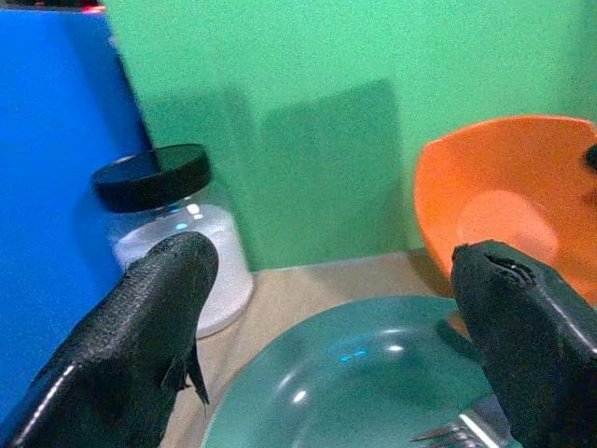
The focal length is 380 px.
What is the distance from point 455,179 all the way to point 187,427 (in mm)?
301

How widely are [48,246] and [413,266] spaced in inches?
12.69

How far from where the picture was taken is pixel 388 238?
40.3 centimetres

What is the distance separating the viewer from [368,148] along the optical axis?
1.181 feet

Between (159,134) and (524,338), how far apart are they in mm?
355

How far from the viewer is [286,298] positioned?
14.73 inches

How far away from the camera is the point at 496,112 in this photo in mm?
344

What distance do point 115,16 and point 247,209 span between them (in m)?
0.203

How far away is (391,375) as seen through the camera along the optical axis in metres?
0.259

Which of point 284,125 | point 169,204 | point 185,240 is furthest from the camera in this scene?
point 284,125

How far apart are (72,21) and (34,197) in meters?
0.172

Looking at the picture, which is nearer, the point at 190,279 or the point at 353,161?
the point at 190,279

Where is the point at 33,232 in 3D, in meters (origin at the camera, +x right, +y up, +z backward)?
(-0.195, -0.005, -0.274)

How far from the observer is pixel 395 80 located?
33.2 centimetres

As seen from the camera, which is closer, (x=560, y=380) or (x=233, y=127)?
(x=560, y=380)

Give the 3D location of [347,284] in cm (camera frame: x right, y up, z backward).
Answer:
(4.6, -5.9, -37.9)

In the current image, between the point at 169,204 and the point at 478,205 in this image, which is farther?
the point at 478,205

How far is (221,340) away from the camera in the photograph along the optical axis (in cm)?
33.7

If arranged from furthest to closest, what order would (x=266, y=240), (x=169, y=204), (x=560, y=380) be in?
(x=266, y=240)
(x=169, y=204)
(x=560, y=380)

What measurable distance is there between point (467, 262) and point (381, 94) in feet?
0.918

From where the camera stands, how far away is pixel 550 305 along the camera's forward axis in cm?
6.5

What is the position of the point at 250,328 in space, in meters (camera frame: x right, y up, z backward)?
(-0.046, -0.093, -0.344)

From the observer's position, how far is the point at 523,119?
337 millimetres
